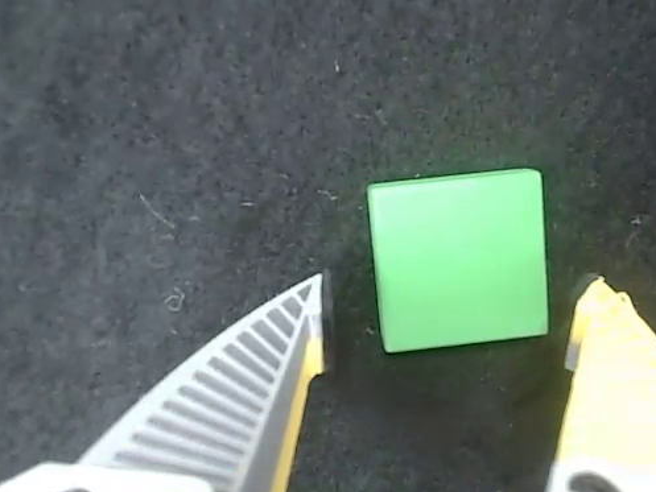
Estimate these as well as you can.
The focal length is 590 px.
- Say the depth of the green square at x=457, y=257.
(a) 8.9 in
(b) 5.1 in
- b
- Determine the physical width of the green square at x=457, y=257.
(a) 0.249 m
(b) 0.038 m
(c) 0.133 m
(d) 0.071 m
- b
